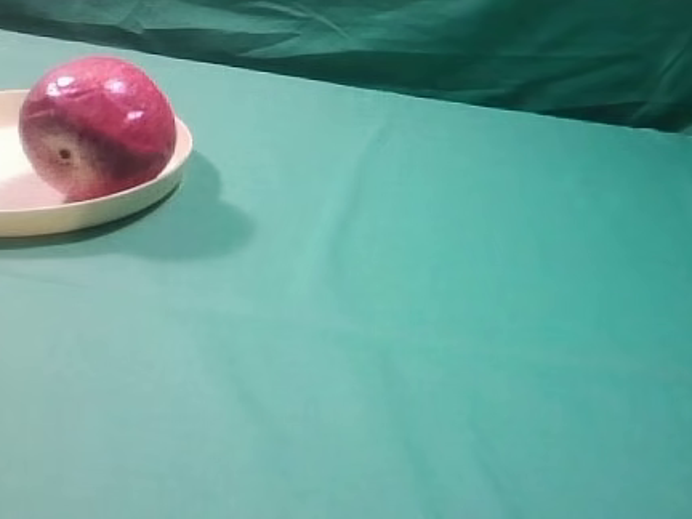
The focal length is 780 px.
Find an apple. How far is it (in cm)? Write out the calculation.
Location: (95, 119)
Edge pixels: (26, 152), (165, 99)
Size in the image = sqrt((165 - 26)^2 + (152 - 99)^2) = 149 px
Physical size: about 8.3 cm
Depth = focal length * physical size / size in the image = 780 * 8.3 / 149 = 43.4 cm
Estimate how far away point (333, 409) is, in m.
0.353
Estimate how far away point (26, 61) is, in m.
0.653
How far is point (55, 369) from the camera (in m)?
0.355
